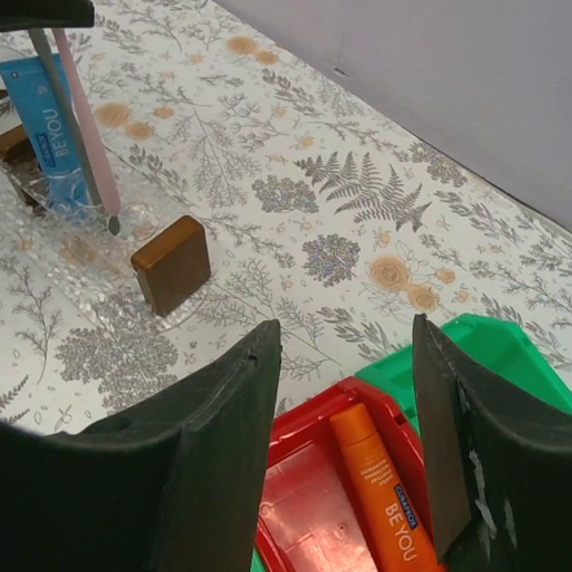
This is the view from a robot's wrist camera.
Guess how far the orange tube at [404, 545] is from the lens.
[A] 7.3 centimeters [B] 34.7 centimeters [C] 15.9 centimeters
B
Should you shift left or right to be lined up with the orange tube?
[A] right [B] left
A
Where's the blue toothpaste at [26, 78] relative to the claw, left or right?
[A] left [B] right
A
if the hand moves 40 centimeters straight ahead, does it still fall short of the blue toothpaste
[A] Yes [B] No
B
